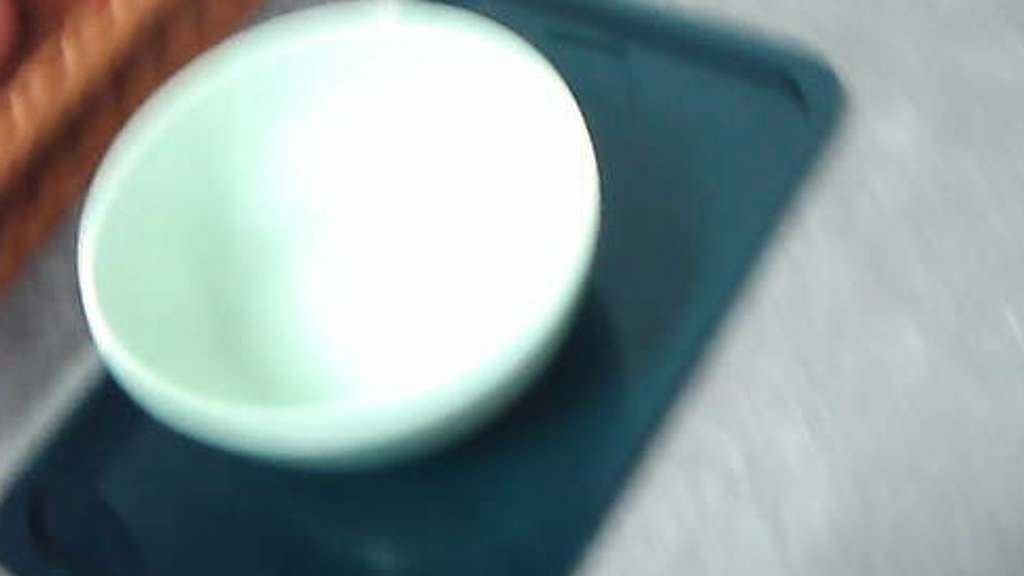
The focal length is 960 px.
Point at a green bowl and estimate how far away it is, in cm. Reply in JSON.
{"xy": [342, 223], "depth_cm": 29.7}
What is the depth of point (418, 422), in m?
0.229
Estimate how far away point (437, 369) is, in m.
0.284
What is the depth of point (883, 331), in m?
0.279
